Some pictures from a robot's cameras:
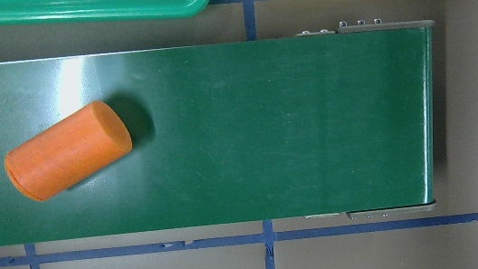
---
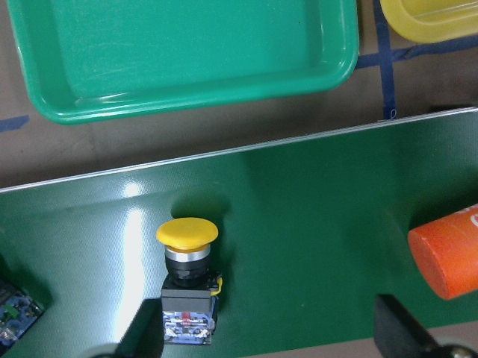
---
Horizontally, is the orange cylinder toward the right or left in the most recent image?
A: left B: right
B

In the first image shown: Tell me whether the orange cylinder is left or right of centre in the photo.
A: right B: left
B

